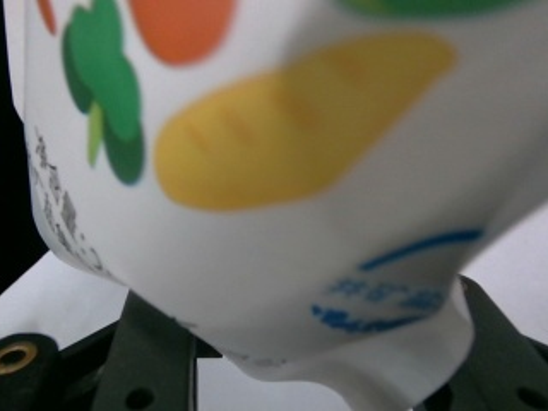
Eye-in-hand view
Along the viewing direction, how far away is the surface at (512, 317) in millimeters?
144
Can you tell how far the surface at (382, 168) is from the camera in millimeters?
43
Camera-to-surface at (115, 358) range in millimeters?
60
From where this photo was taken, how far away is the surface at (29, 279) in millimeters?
357
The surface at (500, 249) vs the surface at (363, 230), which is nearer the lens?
surface at (363, 230)
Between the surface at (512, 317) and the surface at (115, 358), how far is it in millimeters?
143
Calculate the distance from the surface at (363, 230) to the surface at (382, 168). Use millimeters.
8
